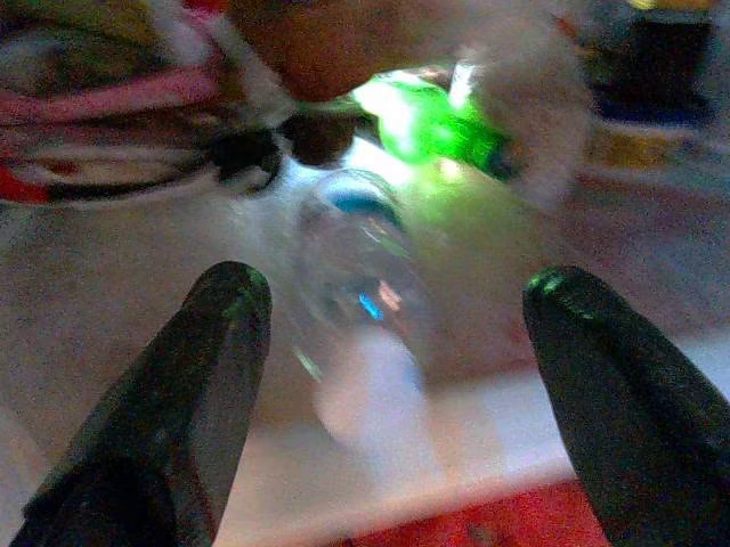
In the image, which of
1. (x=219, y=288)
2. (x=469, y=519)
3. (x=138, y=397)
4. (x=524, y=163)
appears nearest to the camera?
(x=138, y=397)

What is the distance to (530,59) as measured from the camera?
1.134 feet

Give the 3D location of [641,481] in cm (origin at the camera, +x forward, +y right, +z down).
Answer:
(6.5, 3.8, 3.0)

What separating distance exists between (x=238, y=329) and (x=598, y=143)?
0.399 metres

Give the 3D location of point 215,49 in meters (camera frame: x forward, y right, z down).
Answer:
(0.321, -0.108, -0.157)

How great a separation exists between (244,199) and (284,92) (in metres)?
0.076

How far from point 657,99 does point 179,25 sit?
14.83 inches

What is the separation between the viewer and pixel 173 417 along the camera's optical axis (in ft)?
0.192

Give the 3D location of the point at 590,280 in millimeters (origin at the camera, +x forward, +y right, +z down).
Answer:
(88, 42, 2)

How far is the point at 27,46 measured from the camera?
0.930 ft

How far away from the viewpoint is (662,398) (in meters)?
0.061

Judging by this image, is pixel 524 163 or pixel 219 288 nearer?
pixel 219 288

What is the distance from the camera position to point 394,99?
377 millimetres

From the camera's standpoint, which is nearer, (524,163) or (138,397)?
(138,397)

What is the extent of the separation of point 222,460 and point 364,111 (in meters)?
0.340

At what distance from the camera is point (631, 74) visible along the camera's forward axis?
1.259 feet

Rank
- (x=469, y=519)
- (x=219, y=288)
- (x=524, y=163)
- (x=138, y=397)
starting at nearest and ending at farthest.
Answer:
(x=138, y=397) → (x=219, y=288) → (x=469, y=519) → (x=524, y=163)

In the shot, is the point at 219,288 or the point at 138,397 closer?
the point at 138,397

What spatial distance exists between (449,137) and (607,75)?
0.549 feet

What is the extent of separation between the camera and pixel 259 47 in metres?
0.300

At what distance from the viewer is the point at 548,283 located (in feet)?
0.308

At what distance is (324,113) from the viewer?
1.117 ft

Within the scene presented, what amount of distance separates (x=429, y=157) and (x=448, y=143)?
2.8cm
